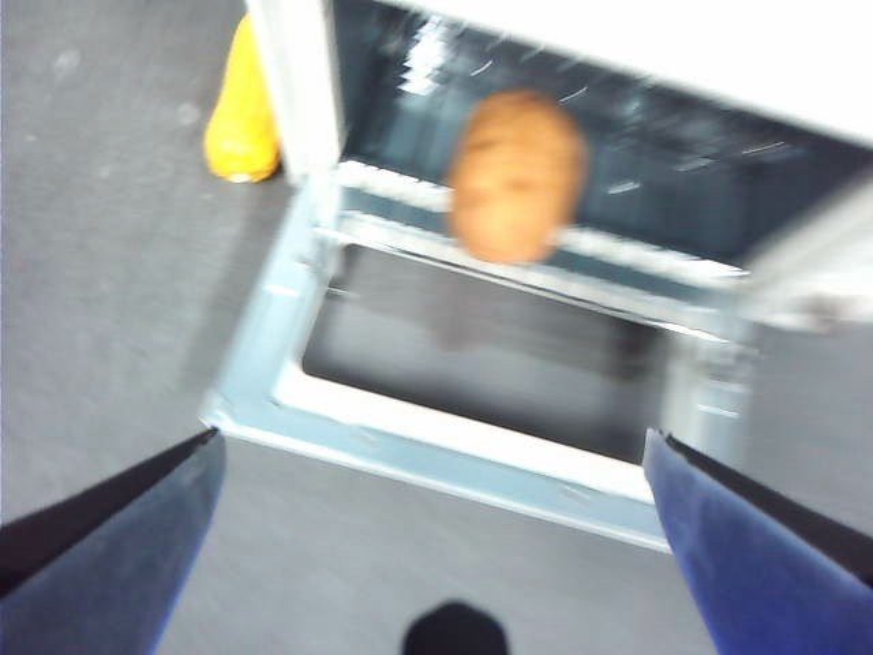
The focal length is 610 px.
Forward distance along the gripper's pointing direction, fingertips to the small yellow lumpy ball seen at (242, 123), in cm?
27.6 cm from the fingertips.

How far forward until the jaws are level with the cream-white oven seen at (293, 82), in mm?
187 mm along the approach axis.

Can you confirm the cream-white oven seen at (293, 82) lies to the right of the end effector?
No.

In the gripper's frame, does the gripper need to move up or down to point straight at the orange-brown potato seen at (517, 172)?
It's up.

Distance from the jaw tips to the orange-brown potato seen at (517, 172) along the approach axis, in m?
About 0.169 m, forward only.

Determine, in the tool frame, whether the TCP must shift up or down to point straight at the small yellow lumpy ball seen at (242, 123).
It's up in the gripper's frame.

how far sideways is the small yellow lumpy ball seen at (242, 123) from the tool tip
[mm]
Roughly 123 mm left.

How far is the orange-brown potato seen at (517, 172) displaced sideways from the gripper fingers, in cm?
Maybe 3.2 cm right.

